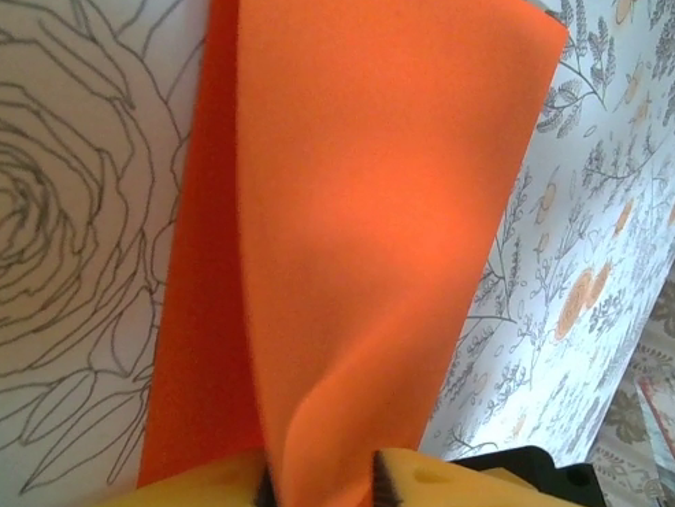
- How much further away from here is the point at (505, 267) than the point at (290, 269)? Answer in meters. Leave out the unit.
= 0.081
- Which is the more distant of the point at (581, 191) and the point at (244, 418)?
= point at (581, 191)
- If I'm looking through this camera, how far away is the point at (332, 259)? Answer in meters. Leave out the unit.
= 0.094
- Tell me how far into the scene the point at (347, 325) sits, measured from the camera. Answer in meters. Leave out the unit.
= 0.104
